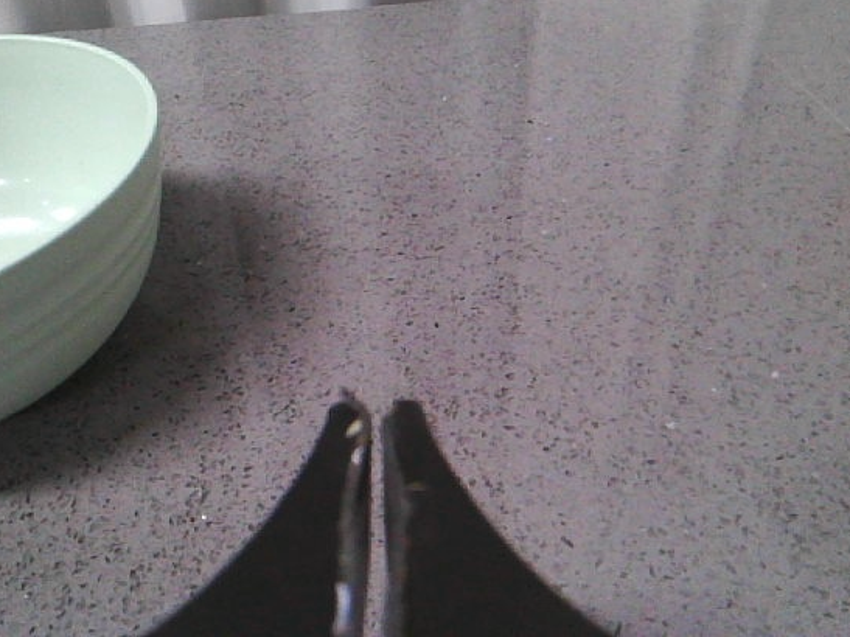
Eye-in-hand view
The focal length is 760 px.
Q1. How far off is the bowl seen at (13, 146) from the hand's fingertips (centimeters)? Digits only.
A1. 30.0

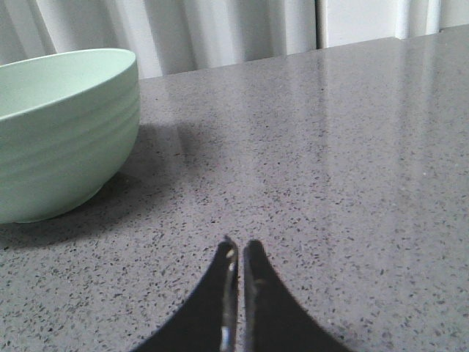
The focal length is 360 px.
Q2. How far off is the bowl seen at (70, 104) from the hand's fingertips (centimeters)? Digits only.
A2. 15.1

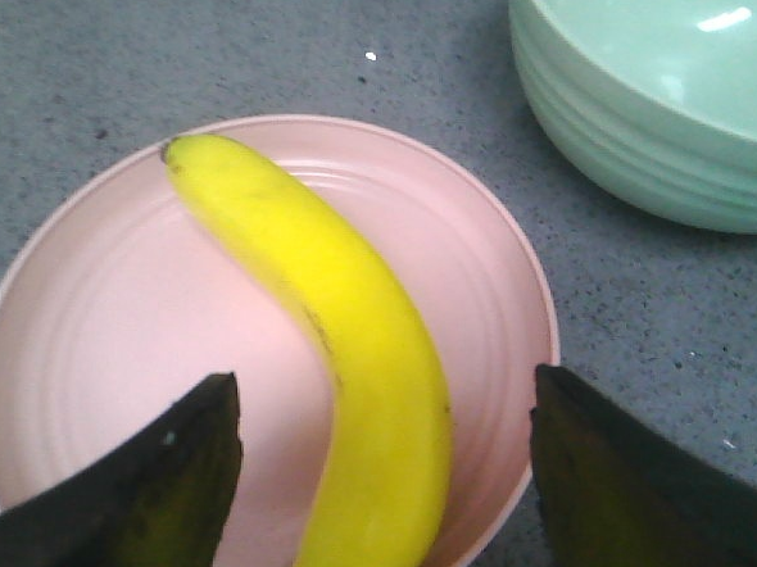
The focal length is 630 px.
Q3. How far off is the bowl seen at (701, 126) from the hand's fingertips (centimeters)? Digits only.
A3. 13.3

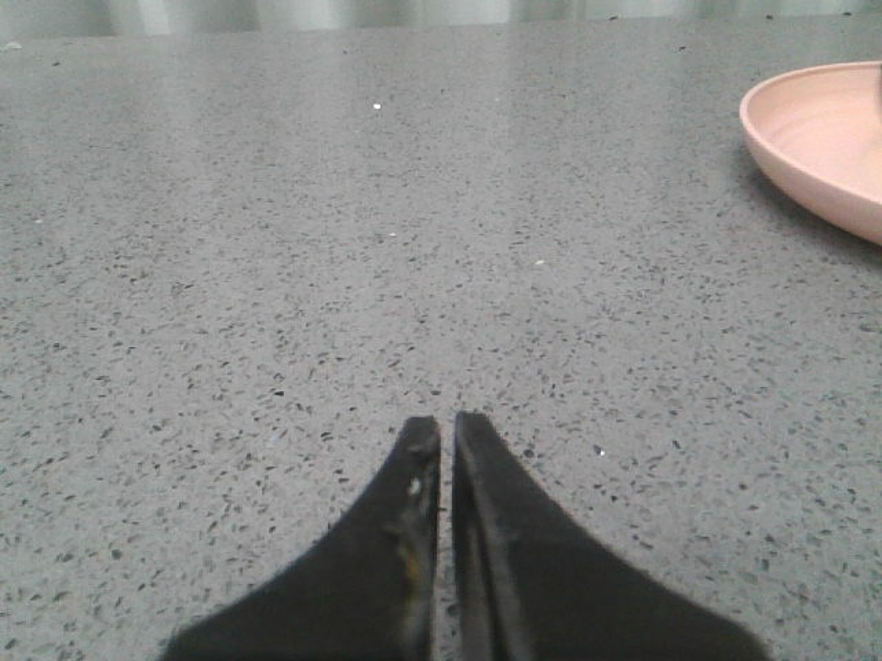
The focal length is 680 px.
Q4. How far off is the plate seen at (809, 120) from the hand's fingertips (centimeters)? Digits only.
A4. 32.2

